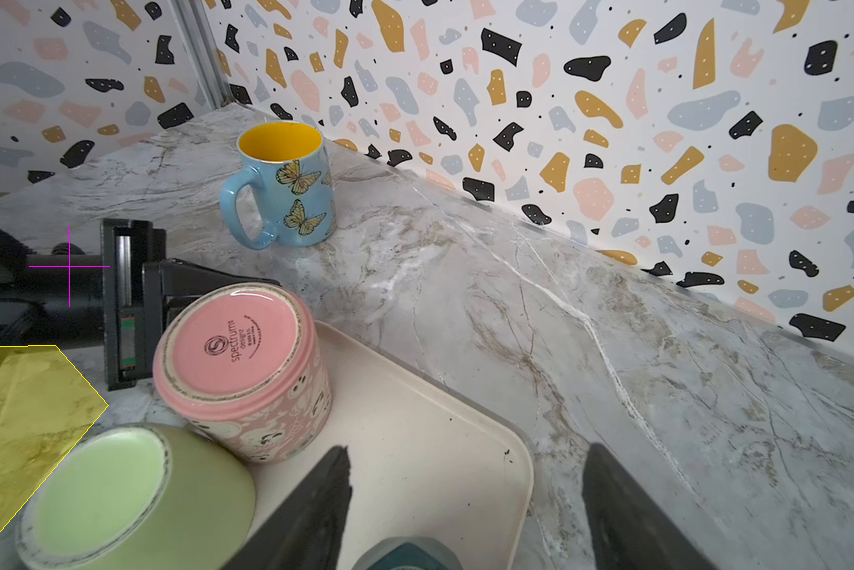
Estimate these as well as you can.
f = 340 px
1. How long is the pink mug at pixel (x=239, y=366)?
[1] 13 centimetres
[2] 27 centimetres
[1] 13 centimetres
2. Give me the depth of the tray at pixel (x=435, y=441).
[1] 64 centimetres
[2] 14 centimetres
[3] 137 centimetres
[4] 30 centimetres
[4] 30 centimetres
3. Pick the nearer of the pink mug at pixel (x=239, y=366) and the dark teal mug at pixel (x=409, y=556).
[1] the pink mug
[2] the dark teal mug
[2] the dark teal mug
